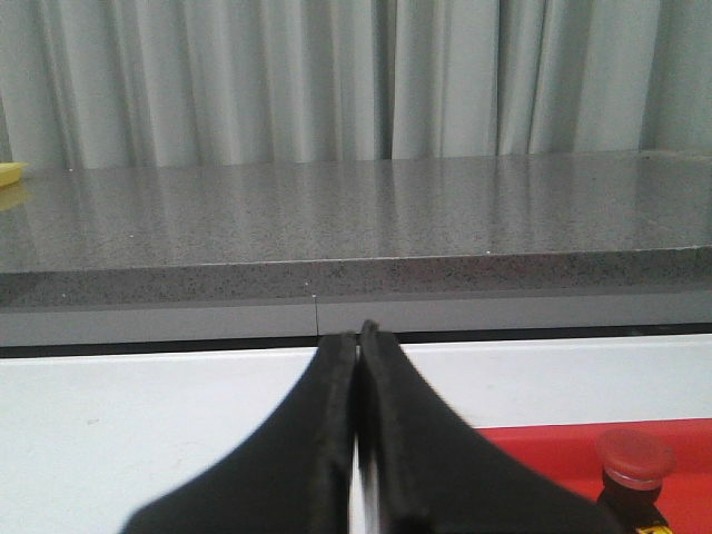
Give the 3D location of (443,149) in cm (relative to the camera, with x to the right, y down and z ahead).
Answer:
(16.6, -17.8, 105.0)

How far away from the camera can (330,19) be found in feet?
3.399

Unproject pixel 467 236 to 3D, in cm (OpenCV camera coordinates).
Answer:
(12.3, -0.7, 60.5)

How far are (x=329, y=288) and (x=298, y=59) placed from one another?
60.7 centimetres

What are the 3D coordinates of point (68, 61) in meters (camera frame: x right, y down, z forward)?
(-0.539, -0.338, 1.029)

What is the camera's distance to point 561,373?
51.2cm

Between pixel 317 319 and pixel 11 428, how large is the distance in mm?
286

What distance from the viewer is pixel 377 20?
99.8cm

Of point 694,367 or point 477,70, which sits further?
point 477,70

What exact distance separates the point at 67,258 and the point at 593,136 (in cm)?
90.7

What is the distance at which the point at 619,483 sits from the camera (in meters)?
0.280

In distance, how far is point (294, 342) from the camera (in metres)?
0.595

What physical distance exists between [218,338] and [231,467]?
1.786 feet

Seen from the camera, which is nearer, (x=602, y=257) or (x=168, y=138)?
(x=602, y=257)

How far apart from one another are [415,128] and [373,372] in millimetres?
977

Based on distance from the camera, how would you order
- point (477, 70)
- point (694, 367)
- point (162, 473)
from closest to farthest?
point (162, 473) → point (694, 367) → point (477, 70)

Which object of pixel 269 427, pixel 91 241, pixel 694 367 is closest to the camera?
pixel 269 427

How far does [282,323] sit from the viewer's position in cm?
58.5

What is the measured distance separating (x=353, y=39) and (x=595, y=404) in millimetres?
780

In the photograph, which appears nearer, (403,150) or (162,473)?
(162,473)

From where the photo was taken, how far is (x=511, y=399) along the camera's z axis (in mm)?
476

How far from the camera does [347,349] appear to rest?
0.359ft

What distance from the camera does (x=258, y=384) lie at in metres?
0.516
